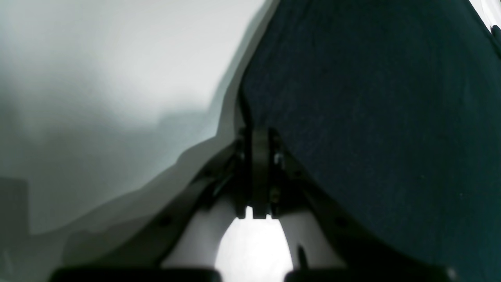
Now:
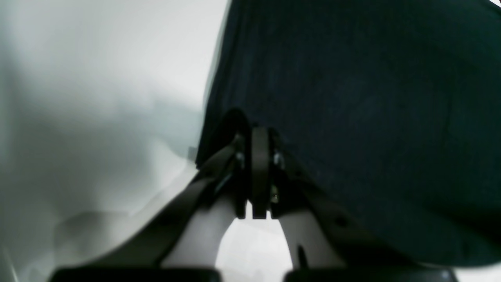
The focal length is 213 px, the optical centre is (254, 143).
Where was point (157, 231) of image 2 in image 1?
on the gripper
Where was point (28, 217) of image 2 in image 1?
out of view
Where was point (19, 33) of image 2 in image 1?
out of view
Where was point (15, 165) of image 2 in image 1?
out of view
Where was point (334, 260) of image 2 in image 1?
on the gripper
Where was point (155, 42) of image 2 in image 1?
out of view
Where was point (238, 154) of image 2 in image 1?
on the gripper
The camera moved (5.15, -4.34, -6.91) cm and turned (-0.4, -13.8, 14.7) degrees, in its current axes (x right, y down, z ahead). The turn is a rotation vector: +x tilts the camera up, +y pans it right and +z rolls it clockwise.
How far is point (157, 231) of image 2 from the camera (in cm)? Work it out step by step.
In image 1: it moves with the camera, so can't triangulate
Depth ≈ 5.8 cm
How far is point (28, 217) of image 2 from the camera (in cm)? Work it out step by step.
In image 1: out of view, so can't triangulate
Depth ≈ 15.9 cm
